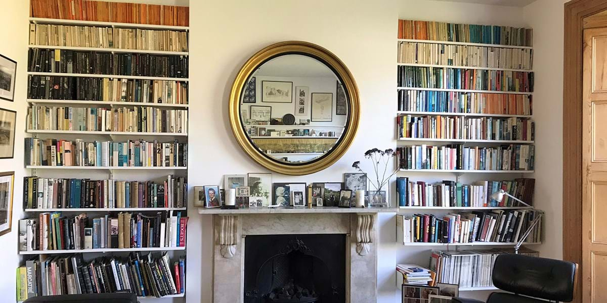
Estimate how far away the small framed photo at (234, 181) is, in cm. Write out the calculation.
Edge pixels: (223, 181), (247, 181)
Physical span ≈ 20.6 cm
Span in the image = 247 - 223 = 24 px
Focal length ≈ 400 px
Distance from the camera = focal length × physical span / span in the image = 400 × 20.6 / 24 = 343.3 cm
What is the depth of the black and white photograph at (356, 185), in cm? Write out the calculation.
Edge pixels: (354, 172), (354, 197)
Physical span ≈ 22.3 cm
Span in the image = 197 - 172 = 25 px
Distance from the camera = focal length × physical span / span in the image = 400 × 22.3 / 25 = 356.8 cm
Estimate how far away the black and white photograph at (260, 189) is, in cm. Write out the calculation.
Edge pixels: (265, 172), (265, 206)
Physical span ≈ 29.2 cm
Span in the image = 206 - 172 = 34 px
Distance from the camera = focal length × physical span / span in the image = 400 × 29.2 / 34 = 343.5 cm
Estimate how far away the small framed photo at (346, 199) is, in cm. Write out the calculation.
Edge pixels: (345, 189), (345, 207)
Physical span ≈ 15.6 cm
Span in the image = 207 - 189 = 18 px
Distance from the camera = focal length × physical span / span in the image = 400 × 15.6 / 18 = 346.7 cm
